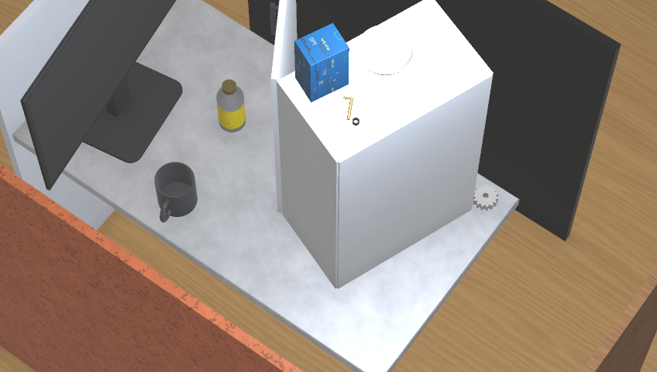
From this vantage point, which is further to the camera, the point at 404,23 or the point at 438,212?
the point at 438,212

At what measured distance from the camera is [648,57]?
15.793 feet

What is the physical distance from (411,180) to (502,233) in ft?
3.696

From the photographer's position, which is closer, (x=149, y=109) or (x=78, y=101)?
(x=78, y=101)

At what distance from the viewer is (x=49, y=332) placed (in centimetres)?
402.6

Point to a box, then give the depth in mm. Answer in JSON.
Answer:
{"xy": [321, 62], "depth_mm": 3190}

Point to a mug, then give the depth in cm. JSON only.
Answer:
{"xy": [175, 190], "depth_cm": 381.7}

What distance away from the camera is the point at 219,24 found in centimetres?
400.9

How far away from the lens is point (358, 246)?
141.77 inches

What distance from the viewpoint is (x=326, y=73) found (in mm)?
3231

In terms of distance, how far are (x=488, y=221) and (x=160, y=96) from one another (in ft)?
2.452

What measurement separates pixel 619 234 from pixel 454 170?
1.119m

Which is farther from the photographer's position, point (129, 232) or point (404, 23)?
point (129, 232)

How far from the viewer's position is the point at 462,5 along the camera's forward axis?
157.87 inches

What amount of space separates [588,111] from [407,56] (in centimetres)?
82.0

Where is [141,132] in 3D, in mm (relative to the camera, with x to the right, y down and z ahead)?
(-395, -114, 3874)

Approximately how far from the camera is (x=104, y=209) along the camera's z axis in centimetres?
455.1

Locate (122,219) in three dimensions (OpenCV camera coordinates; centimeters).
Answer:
(-51.5, 8.4, 459.4)

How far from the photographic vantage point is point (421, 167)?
346.7cm
